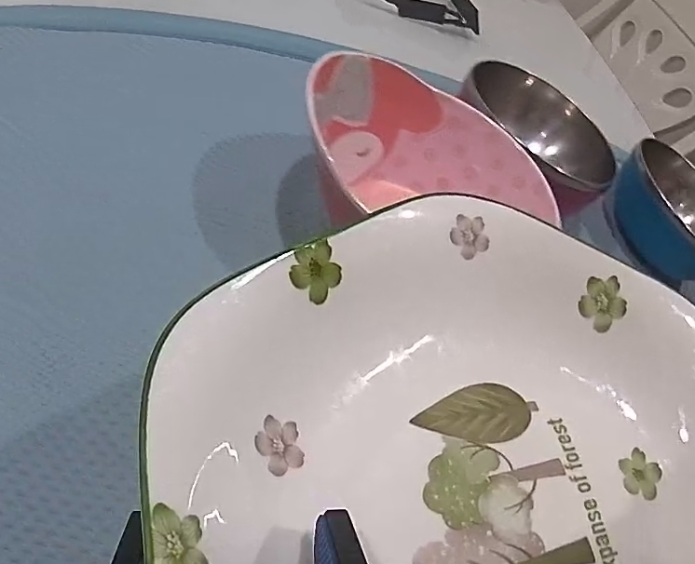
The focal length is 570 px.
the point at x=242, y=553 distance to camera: 11 cm.
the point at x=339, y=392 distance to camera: 14 cm.
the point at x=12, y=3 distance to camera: 34 cm.
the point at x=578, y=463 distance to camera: 16 cm.
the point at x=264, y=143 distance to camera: 31 cm.
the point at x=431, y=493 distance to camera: 14 cm.
